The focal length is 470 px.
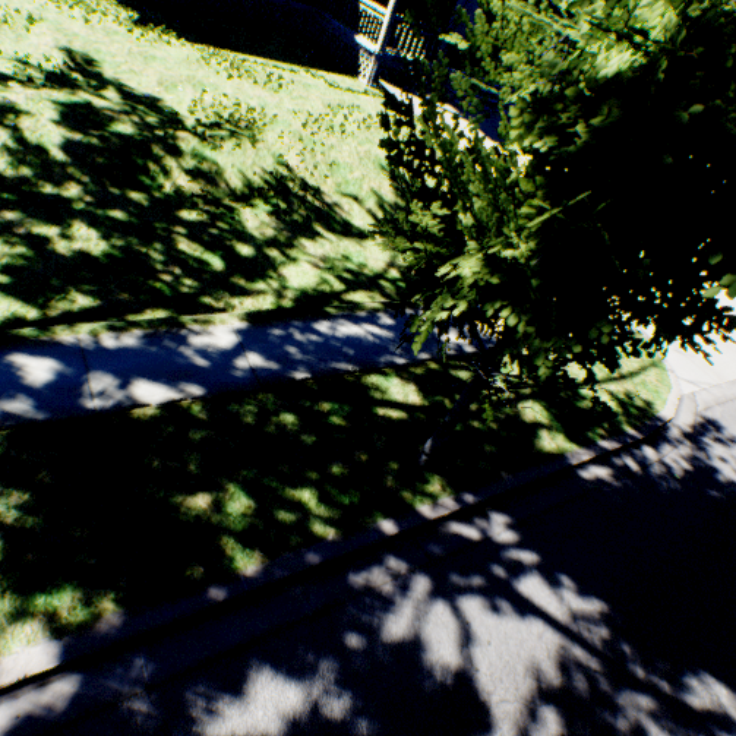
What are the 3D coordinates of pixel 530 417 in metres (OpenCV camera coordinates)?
(2.23, 0.70, 6.76)

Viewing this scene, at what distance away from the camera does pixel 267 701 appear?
339cm

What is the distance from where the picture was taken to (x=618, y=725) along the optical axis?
4.24 metres

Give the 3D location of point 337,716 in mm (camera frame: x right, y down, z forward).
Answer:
(-245, 2630, 3498)

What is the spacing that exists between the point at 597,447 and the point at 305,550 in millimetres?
4589

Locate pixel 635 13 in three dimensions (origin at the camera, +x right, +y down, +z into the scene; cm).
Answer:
(122, -163, 230)

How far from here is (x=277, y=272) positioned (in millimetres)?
7384

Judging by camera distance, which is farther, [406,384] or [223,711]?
[406,384]

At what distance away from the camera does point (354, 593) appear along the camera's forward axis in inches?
166

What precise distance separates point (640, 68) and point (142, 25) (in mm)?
15011

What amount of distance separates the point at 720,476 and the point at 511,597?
15.6 feet

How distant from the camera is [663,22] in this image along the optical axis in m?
2.16

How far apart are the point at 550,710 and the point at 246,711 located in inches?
102

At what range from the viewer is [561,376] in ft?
12.2

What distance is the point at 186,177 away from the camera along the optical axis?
26.3 feet

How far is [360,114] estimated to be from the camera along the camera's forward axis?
12.3 meters

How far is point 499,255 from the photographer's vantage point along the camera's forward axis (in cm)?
297

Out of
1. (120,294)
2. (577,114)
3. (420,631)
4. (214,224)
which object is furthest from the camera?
(214,224)

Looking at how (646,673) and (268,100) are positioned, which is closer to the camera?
(646,673)

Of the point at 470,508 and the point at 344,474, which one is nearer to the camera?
the point at 344,474

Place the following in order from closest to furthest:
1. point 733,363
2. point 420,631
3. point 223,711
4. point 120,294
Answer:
point 223,711 → point 420,631 → point 120,294 → point 733,363

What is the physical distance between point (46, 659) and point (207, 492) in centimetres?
165

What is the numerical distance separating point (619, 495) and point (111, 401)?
630 cm
